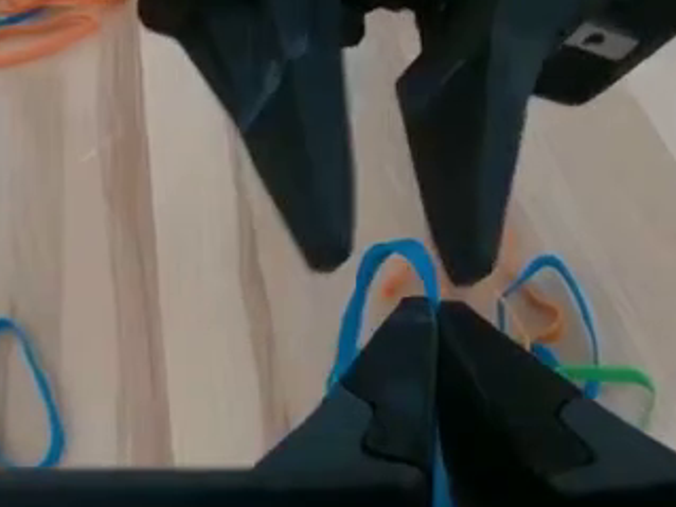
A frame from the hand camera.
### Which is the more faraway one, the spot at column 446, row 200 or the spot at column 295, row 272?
spot at column 295, row 272

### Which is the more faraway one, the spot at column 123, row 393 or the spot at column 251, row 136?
spot at column 123, row 393

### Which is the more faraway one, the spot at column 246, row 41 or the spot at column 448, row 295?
spot at column 448, row 295

